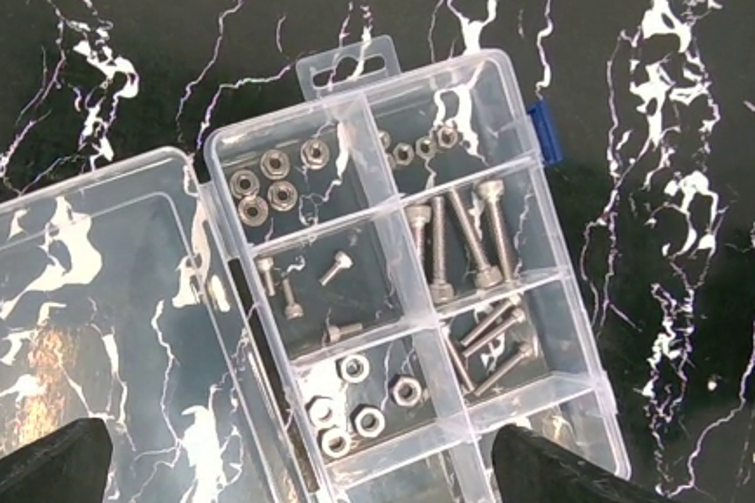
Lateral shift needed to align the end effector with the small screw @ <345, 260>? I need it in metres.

0.017 metres to the right

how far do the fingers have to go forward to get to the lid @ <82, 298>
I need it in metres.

0.125 metres

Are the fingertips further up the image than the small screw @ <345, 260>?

no

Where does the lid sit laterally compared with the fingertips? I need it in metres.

0.097 metres to the left

